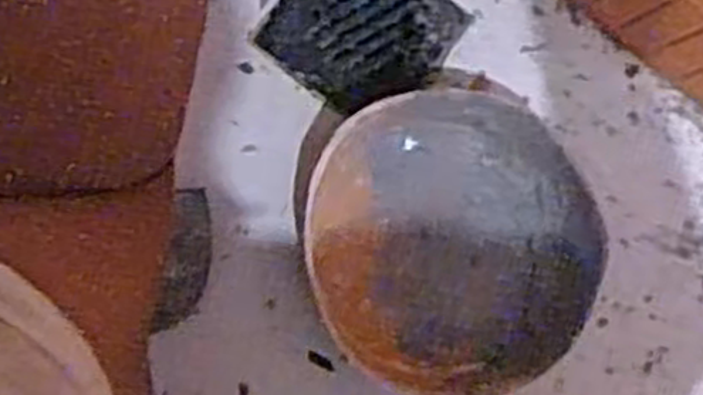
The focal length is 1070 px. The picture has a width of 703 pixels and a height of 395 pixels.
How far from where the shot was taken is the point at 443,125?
71.3 cm

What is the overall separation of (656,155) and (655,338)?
0.13 metres

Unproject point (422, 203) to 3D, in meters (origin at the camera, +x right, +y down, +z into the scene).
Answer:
(0.047, 0.004, 0.722)

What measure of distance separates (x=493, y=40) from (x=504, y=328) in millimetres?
197

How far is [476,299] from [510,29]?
0.19 m

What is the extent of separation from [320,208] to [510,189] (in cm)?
12.9

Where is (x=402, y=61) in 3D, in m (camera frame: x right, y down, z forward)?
(0.035, -0.093, 0.741)

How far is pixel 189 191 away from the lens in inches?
27.42

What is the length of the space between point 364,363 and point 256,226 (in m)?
0.12

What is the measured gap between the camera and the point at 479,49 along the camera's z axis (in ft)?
2.45

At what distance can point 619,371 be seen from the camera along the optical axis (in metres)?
0.75

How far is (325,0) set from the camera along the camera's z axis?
2.410 feet

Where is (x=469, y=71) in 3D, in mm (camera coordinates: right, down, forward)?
(80, -86, 747)

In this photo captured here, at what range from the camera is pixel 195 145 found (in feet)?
2.33

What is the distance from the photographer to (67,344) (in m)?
0.23

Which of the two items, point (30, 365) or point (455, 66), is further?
point (455, 66)

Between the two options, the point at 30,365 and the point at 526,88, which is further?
the point at 526,88

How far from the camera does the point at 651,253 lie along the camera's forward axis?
0.76m

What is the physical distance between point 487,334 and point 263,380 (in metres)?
0.15

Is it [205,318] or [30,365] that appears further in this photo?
[205,318]

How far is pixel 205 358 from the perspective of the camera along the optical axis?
0.69 metres
